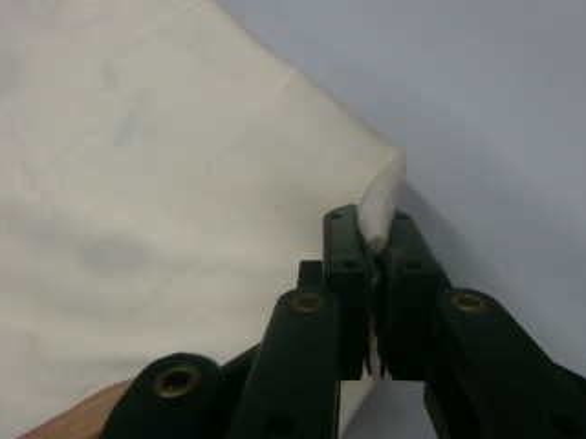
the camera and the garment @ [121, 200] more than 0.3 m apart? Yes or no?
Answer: No
